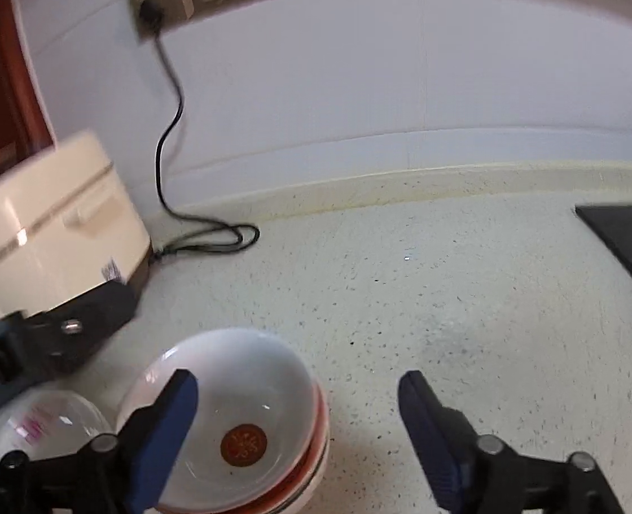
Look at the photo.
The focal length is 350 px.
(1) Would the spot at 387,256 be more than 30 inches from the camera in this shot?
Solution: no
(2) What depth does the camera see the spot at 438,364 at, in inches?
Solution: about 9.7 inches
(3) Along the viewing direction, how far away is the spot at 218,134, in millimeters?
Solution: about 437 millimeters
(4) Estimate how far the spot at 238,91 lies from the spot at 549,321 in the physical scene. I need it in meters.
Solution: about 0.431 meters
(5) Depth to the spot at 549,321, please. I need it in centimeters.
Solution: about 25.3 centimeters
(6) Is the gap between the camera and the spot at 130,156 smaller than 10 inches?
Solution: no
